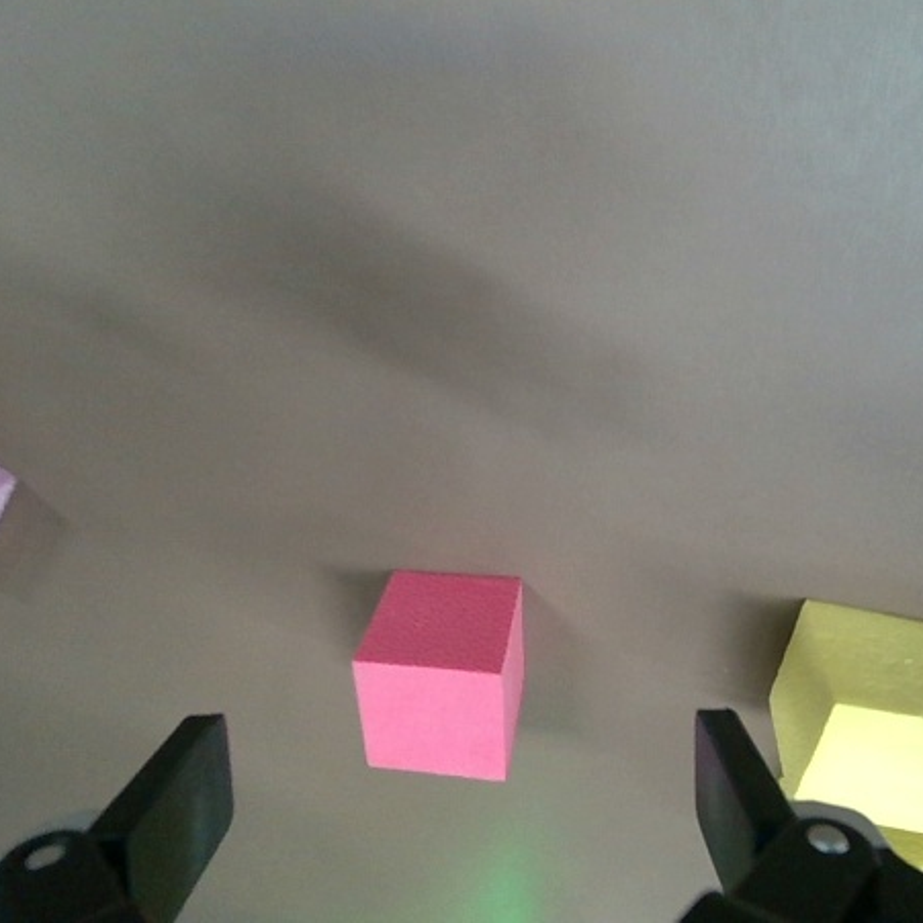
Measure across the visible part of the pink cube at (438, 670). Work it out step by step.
Real span ≈ 8.2 cm
Opposite edges: (432, 771), (444, 573)
Apparent span = √((444 - 432)² + (771 - 573)²) = 198 px
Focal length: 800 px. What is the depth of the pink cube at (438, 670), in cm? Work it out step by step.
Depth = focal length × real span / apparent span = 800 × 8.2 / 198 = 33.1 cm
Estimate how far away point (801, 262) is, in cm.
27.1
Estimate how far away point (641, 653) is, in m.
0.356
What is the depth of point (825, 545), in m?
0.316
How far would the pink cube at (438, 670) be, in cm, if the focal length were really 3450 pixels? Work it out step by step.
Depth = focal length × real span / apparent span = 3450 × 8.2 / 198 = 142.9 cm
